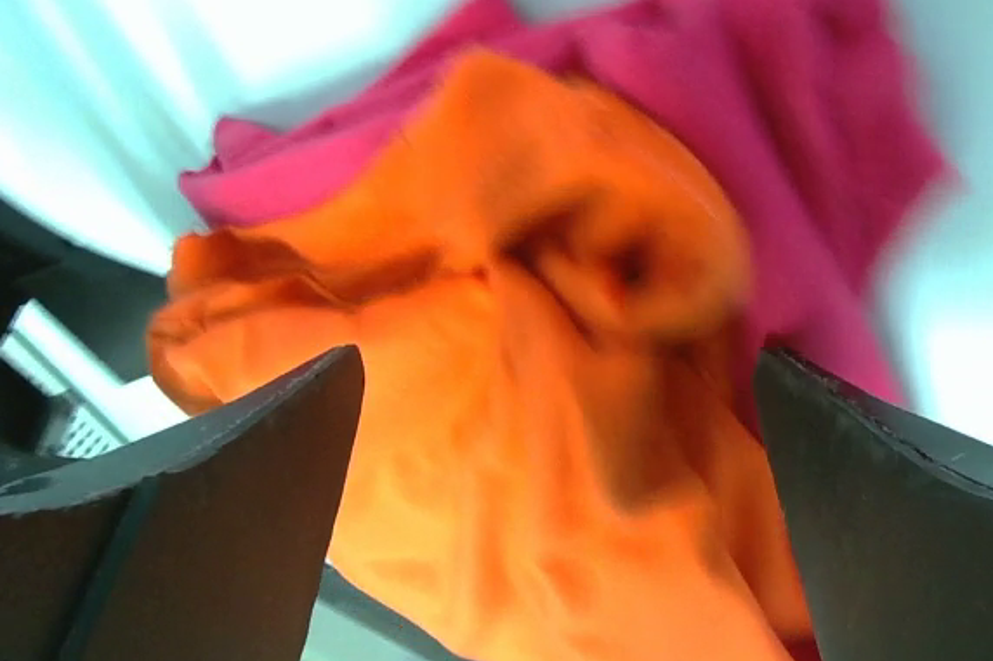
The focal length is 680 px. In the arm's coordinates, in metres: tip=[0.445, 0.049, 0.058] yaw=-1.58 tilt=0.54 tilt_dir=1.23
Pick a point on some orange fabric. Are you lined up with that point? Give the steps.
Orange fabric: pixel (561, 503)
Spot straight below the gripper: (549, 342)
Gap right in the picture ≈ 0.013 m
Gap up in the picture ≈ -0.030 m
Picture right, in the arm's axes = (cos(yaw), sin(yaw)) = (cos(-1.58), sin(-1.58)) = (-0.009, -1.000)
Picture up, in the arm's axes = (-sin(yaw), cos(yaw)) = (1.000, -0.009)
Move = gap right × picture right + gap up × picture up = 0.013 × (-0.009, -1.000) + (-0.030) × (1.000, -0.009) = (-0.030, -0.013) m
Target = tip + move = (0.445, 0.049) + (-0.030, -0.013) = (0.415, 0.036) m
Distance to move = √((-0.030)² + (-0.013)²) = 0.033 m
Lined up (within 0.02 m)? 0.033 ≥ 0.02, so no
